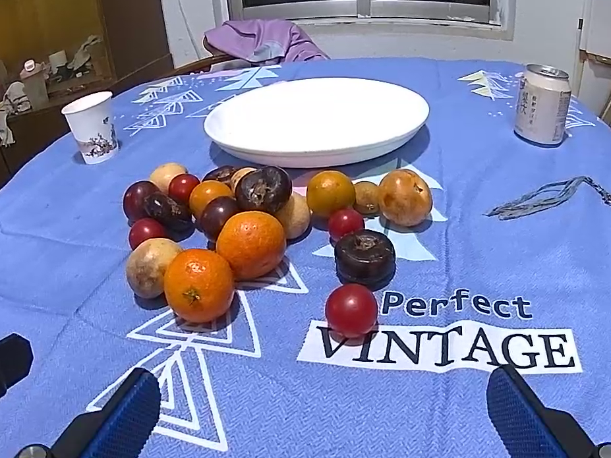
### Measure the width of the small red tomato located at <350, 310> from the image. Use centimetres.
2.9

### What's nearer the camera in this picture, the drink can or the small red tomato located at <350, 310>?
small red tomato

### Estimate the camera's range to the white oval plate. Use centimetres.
48.3

